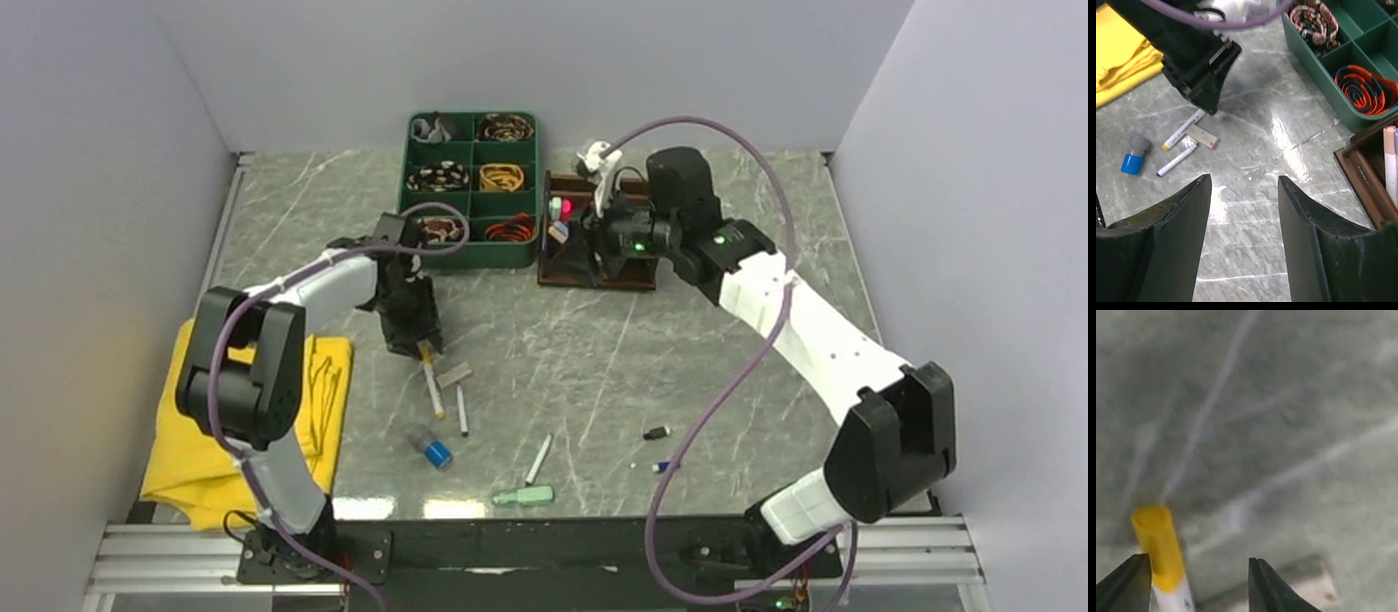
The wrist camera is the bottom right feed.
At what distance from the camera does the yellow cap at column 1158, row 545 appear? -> approx. 0.145 meters
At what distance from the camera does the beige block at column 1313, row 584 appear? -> approx. 0.176 meters
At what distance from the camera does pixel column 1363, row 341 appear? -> approx. 0.134 meters
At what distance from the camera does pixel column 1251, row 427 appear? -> approx. 0.139 meters
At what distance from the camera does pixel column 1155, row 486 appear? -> approx. 0.142 meters
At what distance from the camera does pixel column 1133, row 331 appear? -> approx. 0.113 meters
